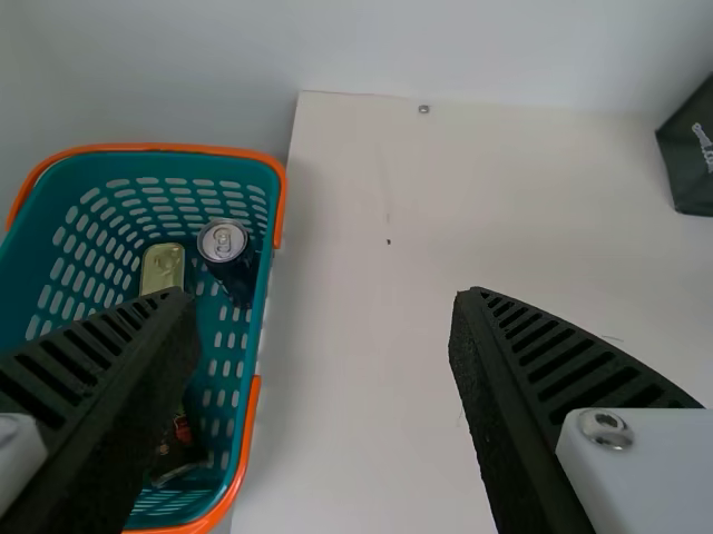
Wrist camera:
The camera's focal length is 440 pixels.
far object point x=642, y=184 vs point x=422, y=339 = point x=642, y=184
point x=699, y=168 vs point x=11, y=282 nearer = point x=11, y=282
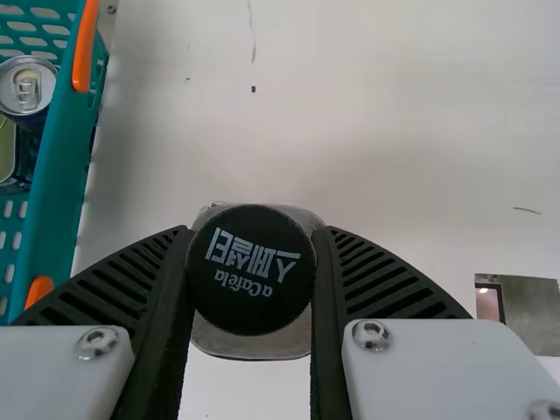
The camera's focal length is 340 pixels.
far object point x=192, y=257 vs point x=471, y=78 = point x=471, y=78
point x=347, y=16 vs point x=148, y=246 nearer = point x=148, y=246
